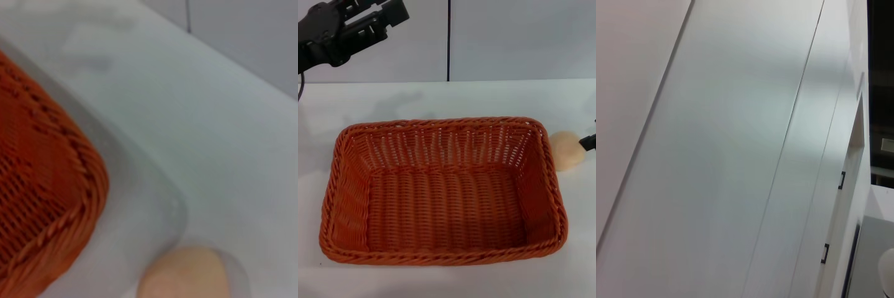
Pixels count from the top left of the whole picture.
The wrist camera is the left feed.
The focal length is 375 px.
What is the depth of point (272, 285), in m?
0.248
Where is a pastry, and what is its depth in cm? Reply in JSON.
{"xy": [186, 277], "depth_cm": 24.7}
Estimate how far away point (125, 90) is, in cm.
33.7
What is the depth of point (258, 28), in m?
0.289
